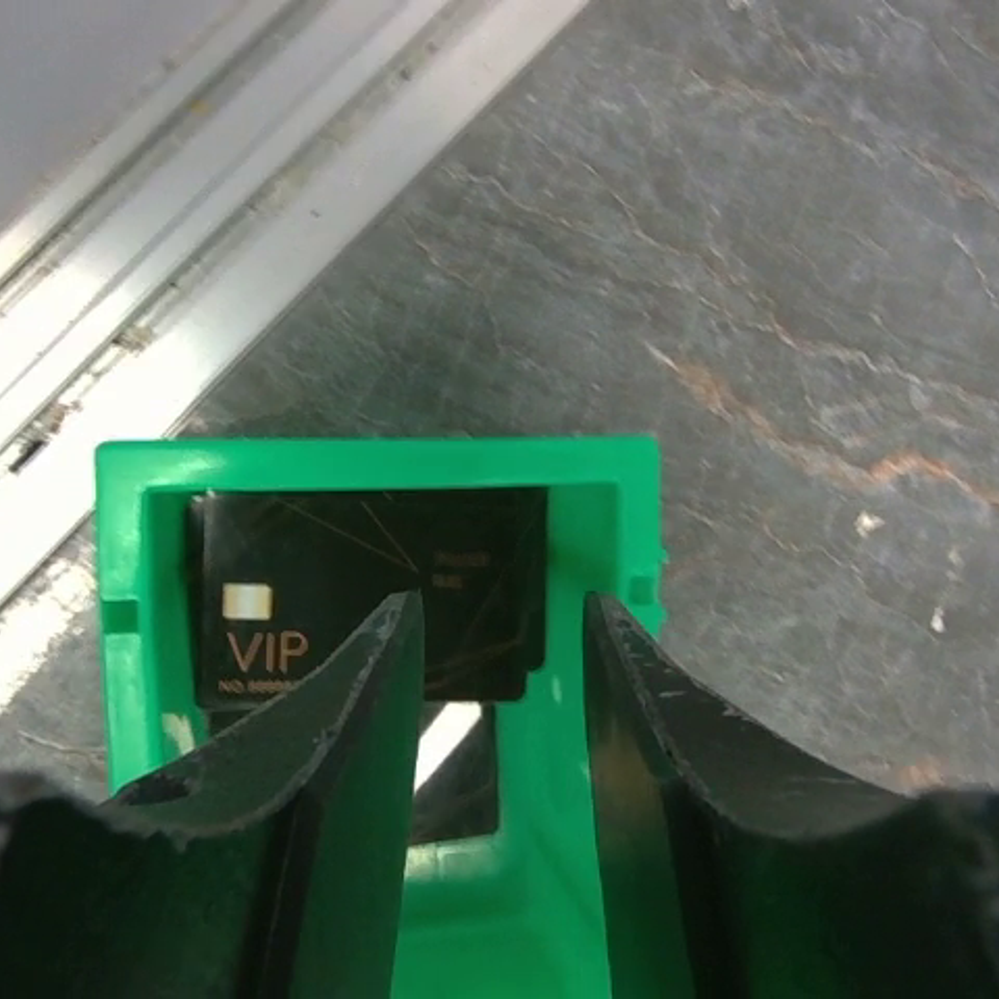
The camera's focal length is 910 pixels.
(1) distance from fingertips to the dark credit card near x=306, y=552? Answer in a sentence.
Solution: The Euclidean distance from the gripper fingertips to the dark credit card near x=306, y=552 is 0.095 m.
